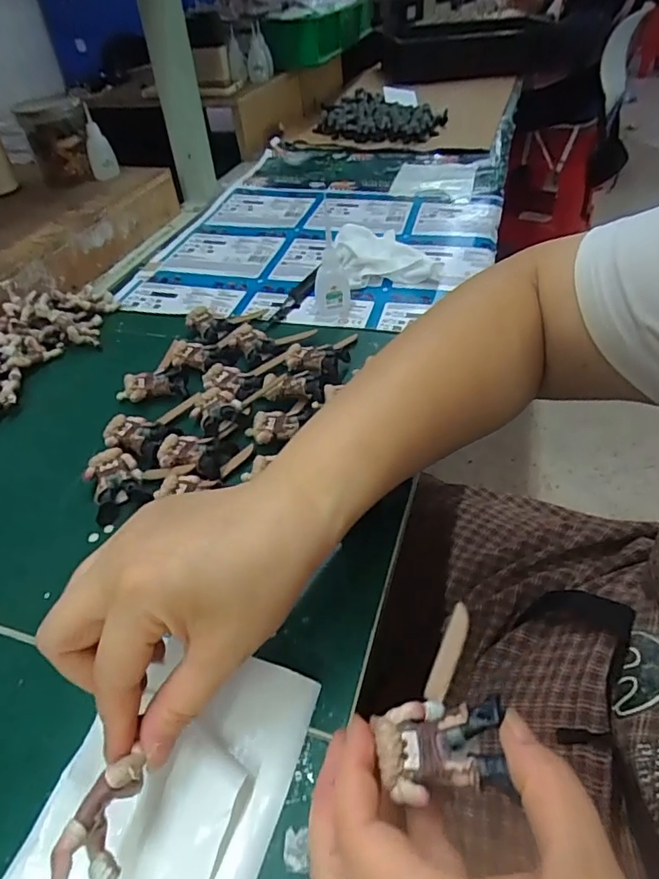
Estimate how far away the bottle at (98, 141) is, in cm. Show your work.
Endpoints: (83, 102), (109, 180)
Real size ≈ 10.9 cm
Size in the image = √((109 - 83)² + (180 - 102)²) = 82 px
Focal length ≈ 520 px
Depth = focal length × real size / size in the image = 520 × 10.9 / 82 = 69.1 cm
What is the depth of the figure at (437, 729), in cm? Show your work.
Endpoints: (459, 603), (489, 787)
Real size ≈ 7.8 cm
Size in the image = √((489 - 459)² + (787 - 603)²) = 186 px
Depth = focal length × real size / size in the image = 520 × 7.8 / 186 = 21.8 cm
